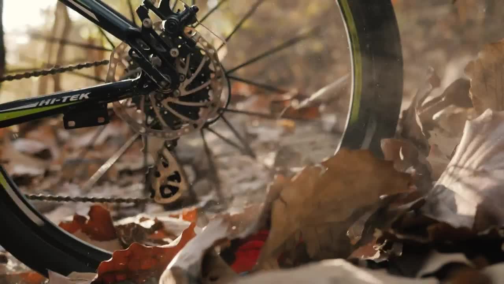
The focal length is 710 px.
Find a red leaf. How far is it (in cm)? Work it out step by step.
Position in the image: (93, 224)
Edge pixels: (60, 223), (113, 226)
Apparent size = √((113 − 60)² + (226 − 223)²) = 53 px
True size ≈ 6.8 cm
Distance = focal length × true size ÷ apparent size = 710 × 6.8 ÷ 53 = 91.1 cm
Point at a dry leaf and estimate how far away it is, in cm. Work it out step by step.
Position in the image: (327, 203)
Edge pixels: (258, 260), (391, 162)
Apparent size = √((391 − 258)² + (260 − 162)²) = 165 px
True size ≈ 16.3 cm
Distance = focal length × true size ÷ apparent size = 710 × 16.3 ÷ 165 = 70.1 cm
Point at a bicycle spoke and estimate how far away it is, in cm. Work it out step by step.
Position in the image: (261, 114)
Edge pixels: (219, 109), (311, 120)
Apparent size = √((311 − 219)² + (120 − 109)²) = 93 px
True size ≈ 12.9 cm
Distance = focal length × true size ÷ apparent size = 710 × 12.9 ÷ 93 = 98.5 cm
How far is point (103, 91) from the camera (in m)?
0.78
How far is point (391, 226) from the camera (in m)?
0.70
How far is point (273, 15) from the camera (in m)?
1.24
